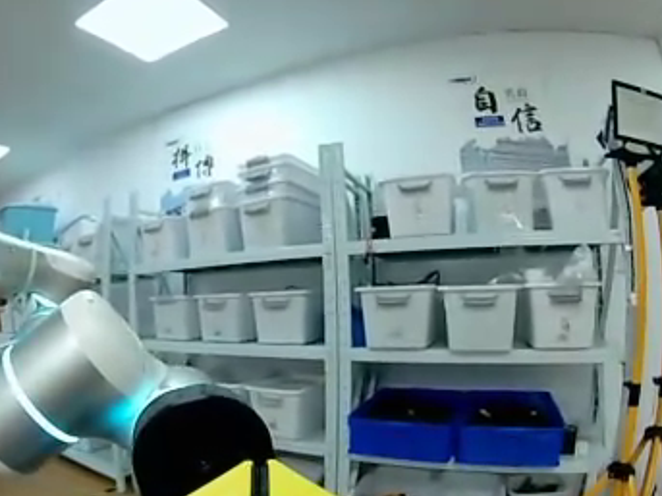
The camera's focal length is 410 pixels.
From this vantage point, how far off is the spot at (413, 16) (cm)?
About 195.0 cm.
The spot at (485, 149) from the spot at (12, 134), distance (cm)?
About 348.4 cm.
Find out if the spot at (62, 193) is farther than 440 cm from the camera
No.
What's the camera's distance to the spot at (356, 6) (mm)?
About 1885 mm.
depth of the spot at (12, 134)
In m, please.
About 2.569 m.
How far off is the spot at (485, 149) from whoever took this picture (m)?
About 1.978 m.
